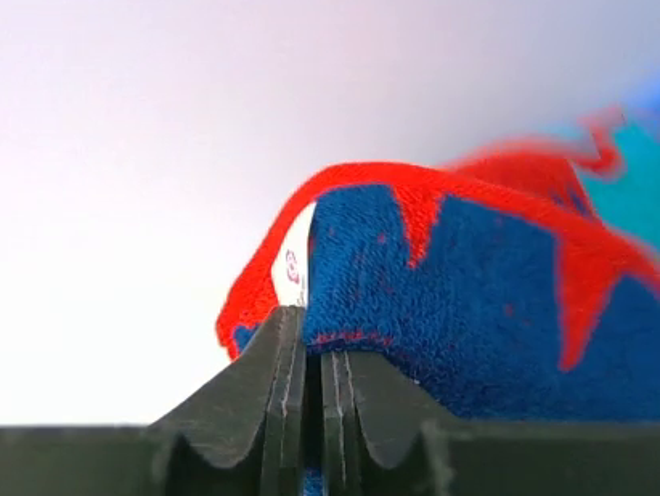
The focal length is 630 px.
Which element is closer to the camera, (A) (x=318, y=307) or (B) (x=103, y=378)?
(A) (x=318, y=307)

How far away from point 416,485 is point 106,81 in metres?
0.270

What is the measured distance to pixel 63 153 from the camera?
0.294 meters

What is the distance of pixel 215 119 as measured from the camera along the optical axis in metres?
0.310

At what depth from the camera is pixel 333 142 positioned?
349 millimetres

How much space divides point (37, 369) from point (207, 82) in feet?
0.808

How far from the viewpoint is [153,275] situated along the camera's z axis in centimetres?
38.5

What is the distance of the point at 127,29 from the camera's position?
258mm

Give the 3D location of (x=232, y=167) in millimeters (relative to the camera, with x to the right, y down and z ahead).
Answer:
(-53, -43, 338)

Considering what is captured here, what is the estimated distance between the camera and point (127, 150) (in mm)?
306

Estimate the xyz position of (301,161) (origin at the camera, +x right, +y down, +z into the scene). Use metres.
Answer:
(-0.016, -0.049, 0.352)

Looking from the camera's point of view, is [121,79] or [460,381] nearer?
[460,381]

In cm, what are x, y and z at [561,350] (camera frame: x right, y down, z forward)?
(4.6, 2.0, 12.7)

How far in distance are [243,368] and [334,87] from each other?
242 millimetres

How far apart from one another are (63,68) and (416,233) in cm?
20.2

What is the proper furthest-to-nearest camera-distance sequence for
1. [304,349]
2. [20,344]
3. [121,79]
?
1. [20,344]
2. [121,79]
3. [304,349]

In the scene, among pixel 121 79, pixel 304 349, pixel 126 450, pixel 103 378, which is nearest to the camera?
pixel 126 450

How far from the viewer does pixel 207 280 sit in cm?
40.6

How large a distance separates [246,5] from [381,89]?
9.1cm

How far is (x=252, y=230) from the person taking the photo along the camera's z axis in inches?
15.11

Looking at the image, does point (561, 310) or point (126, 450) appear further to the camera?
point (561, 310)

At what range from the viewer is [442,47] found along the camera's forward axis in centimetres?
32.3

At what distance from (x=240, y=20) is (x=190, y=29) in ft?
0.072
